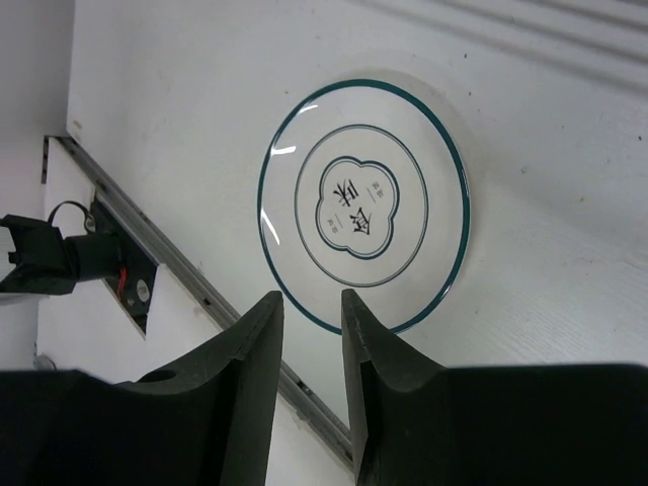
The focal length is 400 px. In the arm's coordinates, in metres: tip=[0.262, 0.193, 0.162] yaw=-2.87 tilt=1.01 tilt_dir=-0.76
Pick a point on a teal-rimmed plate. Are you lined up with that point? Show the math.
Teal-rimmed plate: at (362, 205)
Where the gripper would land if lowered straight down: (454, 263)
Gap right in the image ≈ -0.067 m
Gap up in the image ≈ 0.040 m
Image right, in the arm's axes = (cos(yaw), sin(yaw)) = (cos(-2.87), sin(-2.87)) = (-0.963, -0.268)
Image up, in the arm's axes = (-sin(yaw), cos(yaw)) = (0.268, -0.963)
Move = gap right × image right + gap up × image up = -0.067 × (-0.963, -0.268) + 0.040 × (0.268, -0.963) = (0.075, -0.021) m
New position = tip + move = (0.262, 0.193) + (0.075, -0.021) = (0.337, 0.172) m
Distance to move = √(0.075² + (-0.021)²) = 0.078 m
Lined up (within 0.02 m)? 0.078 ≥ 0.02, so no
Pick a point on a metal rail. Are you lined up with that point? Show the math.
Metal rail: at (311, 409)
Where the gripper would land if lowered straight down: (454, 263)
Gap right in the image ≈ -0.135 m
Gap up in the image ≈ -0.140 m
Image right, in the arm's axes = (cos(yaw), sin(yaw)) = (cos(-2.87), sin(-2.87)) = (-0.963, -0.268)
Image up, in the arm's axes = (-sin(yaw), cos(yaw)) = (0.268, -0.963)
Move = gap right × image right + gap up × image up = -0.135 × (-0.963, -0.268) + (-0.140) × (0.268, -0.963) = (0.092, 0.171) m
New position = tip + move = (0.262, 0.193) + (0.092, 0.171) = (0.354, 0.364) m
Distance to move = √(0.092² + 0.171²) = 0.194 m
Lined up (within 0.02 m)? 0.194 ≥ 0.02, so no
